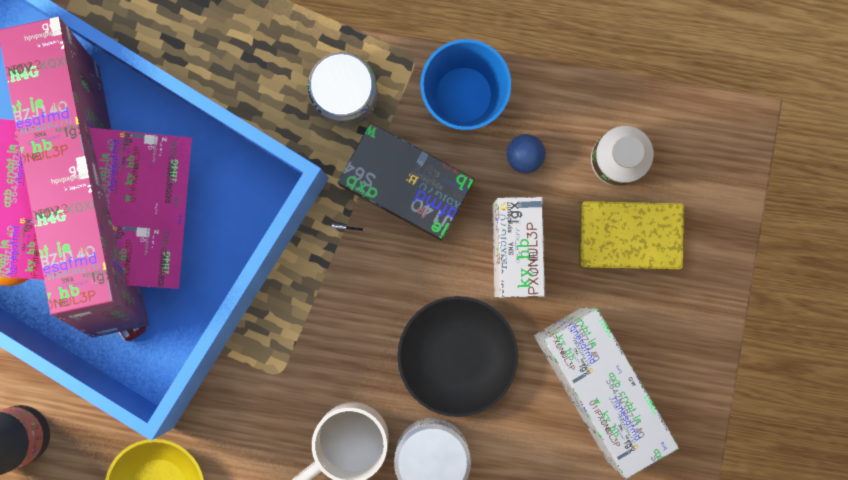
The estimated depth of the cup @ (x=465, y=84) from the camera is 2.1 metres.
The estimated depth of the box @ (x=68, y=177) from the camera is 1.9 metres.
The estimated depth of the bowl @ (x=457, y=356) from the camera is 2.1 metres.
